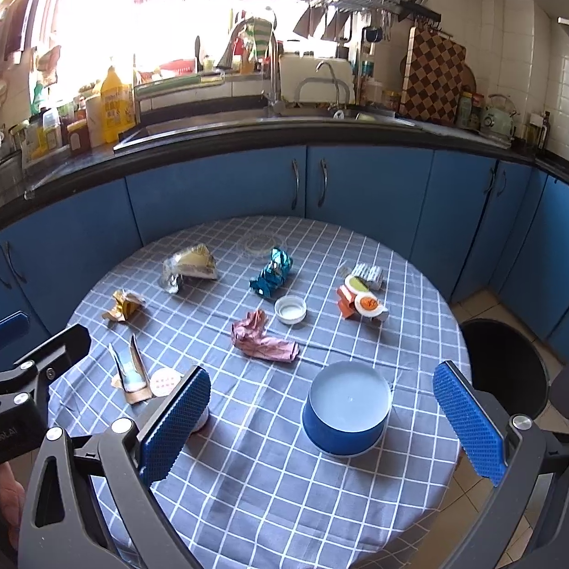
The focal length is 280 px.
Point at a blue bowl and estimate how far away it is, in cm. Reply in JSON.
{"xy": [347, 407], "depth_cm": 21.5}
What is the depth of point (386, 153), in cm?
62.1
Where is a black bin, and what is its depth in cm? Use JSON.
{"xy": [504, 364], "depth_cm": 47.9}
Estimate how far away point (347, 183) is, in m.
0.63
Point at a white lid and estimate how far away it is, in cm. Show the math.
Position in the image: (291, 310)
Edge pixels: (274, 310), (306, 310)
Size in the image = 306 - 274 = 32 px
True size: about 4.2 cm
Depth = focal length * true size / size in the image = 280 * 4.2 / 32 = 36.8 cm
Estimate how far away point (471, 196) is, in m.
0.85
